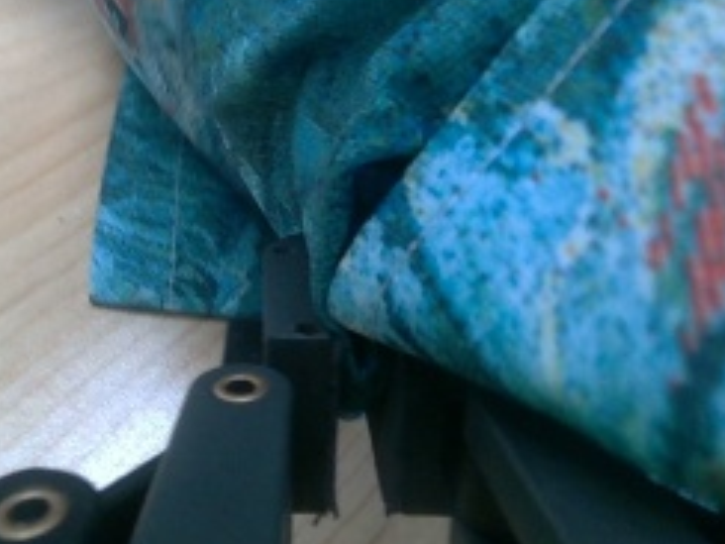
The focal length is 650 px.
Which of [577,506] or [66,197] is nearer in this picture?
[577,506]

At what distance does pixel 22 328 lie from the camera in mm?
126

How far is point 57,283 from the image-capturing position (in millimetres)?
134

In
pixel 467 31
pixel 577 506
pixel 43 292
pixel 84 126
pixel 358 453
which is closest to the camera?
pixel 577 506

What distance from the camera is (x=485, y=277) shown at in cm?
6.5

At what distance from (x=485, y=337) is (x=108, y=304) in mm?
97

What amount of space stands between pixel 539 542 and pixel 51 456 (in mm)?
92

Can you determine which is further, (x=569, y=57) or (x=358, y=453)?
(x=358, y=453)

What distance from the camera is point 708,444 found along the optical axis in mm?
56

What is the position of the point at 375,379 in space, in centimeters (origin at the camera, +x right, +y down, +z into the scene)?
(0.1, 1.4, 8.5)

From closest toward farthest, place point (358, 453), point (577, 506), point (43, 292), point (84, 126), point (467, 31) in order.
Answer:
1. point (577, 506)
2. point (467, 31)
3. point (358, 453)
4. point (43, 292)
5. point (84, 126)

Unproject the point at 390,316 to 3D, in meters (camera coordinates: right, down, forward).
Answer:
(0.003, 0.005, 0.073)

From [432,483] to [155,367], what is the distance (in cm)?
6.9

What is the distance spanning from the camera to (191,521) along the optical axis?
51 millimetres

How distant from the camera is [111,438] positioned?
0.385 feet

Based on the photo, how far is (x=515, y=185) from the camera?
0.065 metres

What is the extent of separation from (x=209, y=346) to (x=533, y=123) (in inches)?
3.35

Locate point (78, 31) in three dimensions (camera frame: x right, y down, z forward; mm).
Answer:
(-87, -74, 187)

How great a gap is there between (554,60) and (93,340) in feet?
0.341

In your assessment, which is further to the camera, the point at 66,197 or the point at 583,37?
the point at 66,197

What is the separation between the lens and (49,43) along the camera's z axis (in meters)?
0.182

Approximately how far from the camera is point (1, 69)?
0.171 m

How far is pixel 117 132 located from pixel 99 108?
0.60 inches
